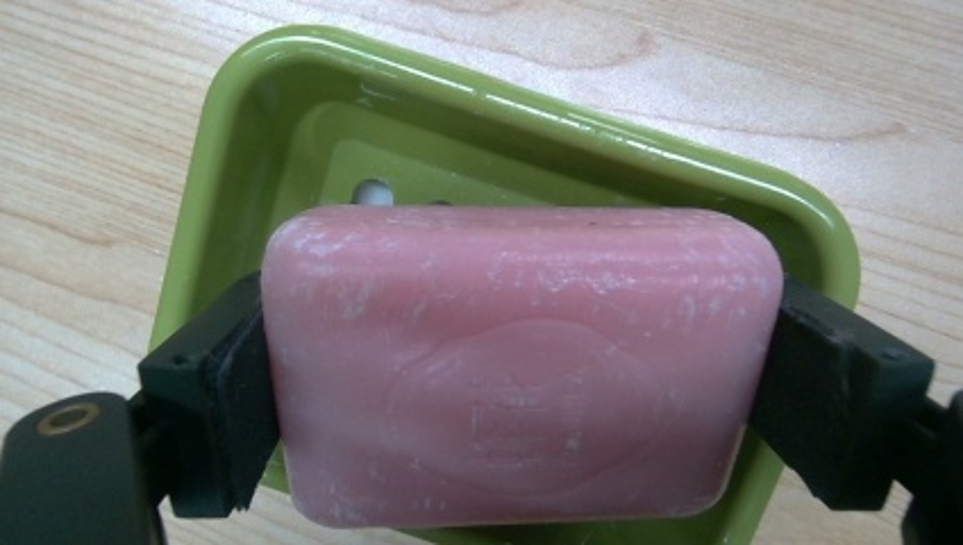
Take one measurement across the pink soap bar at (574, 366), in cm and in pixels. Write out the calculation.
True span ~ 7.0 cm
Edges: (273, 366), (759, 366)
Apparent span = 759 - 273 = 486 px
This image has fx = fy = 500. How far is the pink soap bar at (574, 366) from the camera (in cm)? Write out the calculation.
Depth = focal length * true span / apparent span = 500 * 7.0 / 486 = 7.2 cm
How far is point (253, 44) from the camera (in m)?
0.087
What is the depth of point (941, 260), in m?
0.122
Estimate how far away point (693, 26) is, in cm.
11.9
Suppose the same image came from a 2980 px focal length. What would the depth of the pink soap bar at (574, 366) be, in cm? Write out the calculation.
Depth = focal length * true span / apparent span = 2980 * 7.0 / 486 = 42.9 cm
